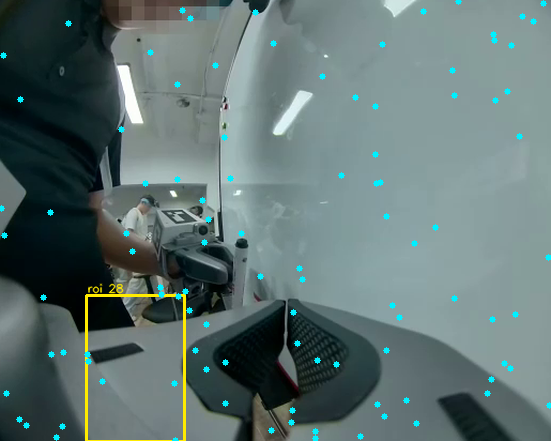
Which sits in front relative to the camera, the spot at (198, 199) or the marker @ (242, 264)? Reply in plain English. The marker @ (242, 264), it seems.
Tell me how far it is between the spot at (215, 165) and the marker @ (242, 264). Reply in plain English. About 389 cm.
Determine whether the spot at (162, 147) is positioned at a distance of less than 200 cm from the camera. nope
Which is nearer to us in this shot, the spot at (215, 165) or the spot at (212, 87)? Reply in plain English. It looks like the spot at (212, 87) is nearer.
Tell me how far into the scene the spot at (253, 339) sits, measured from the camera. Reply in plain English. It's roughly 7 cm from the lens.
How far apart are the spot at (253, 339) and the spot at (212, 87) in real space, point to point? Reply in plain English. 278 cm
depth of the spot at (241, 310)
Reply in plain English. 9 cm, roughly.
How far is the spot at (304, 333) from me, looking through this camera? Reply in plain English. I'd estimate 8 cm.
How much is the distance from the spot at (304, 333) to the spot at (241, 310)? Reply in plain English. Close to 4 cm.
